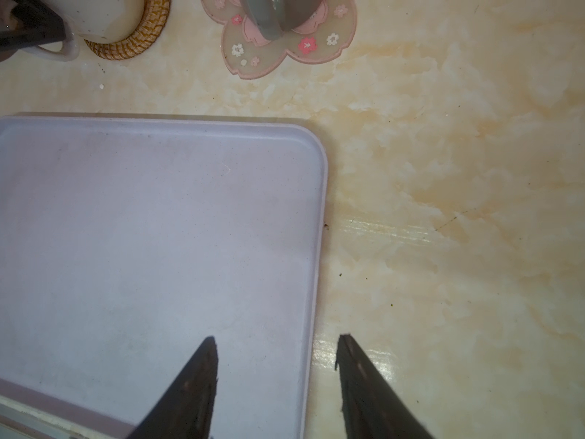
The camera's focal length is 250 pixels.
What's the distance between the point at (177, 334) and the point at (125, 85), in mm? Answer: The vector from the point at (177, 334) to the point at (125, 85) has a length of 235 mm.
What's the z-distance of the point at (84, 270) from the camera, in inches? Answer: The point at (84, 270) is at a depth of 9.3 in.
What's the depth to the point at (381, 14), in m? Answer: The distance from the camera to the point at (381, 14) is 0.199 m.
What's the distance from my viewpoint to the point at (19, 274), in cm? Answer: The point at (19, 274) sits 25.0 cm from the camera.
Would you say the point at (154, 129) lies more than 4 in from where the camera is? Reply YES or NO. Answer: YES
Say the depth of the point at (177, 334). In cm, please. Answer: From the lens, the point at (177, 334) is about 22.0 cm away.
